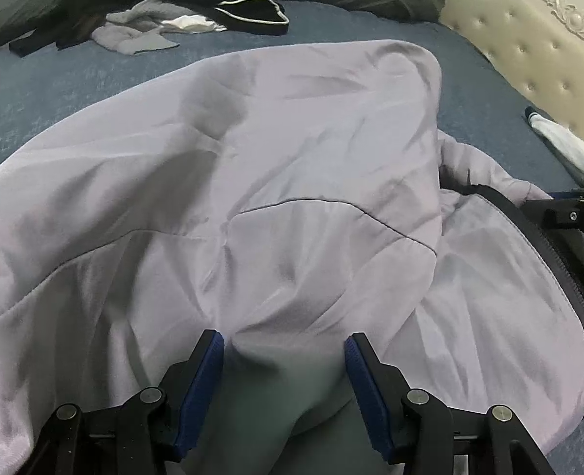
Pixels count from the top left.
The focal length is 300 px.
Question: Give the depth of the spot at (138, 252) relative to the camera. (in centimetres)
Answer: 12.1

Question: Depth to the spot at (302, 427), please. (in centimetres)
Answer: 9.6

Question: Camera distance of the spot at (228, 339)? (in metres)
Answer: 0.109

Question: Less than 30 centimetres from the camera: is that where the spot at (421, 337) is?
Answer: Yep

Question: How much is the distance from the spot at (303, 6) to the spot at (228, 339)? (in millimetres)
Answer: 853

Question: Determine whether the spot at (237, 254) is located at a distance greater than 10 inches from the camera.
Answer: Nope

